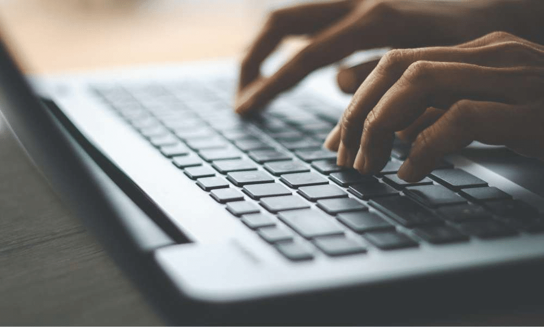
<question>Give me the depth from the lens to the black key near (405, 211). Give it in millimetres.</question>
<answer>344 mm from the camera.</answer>
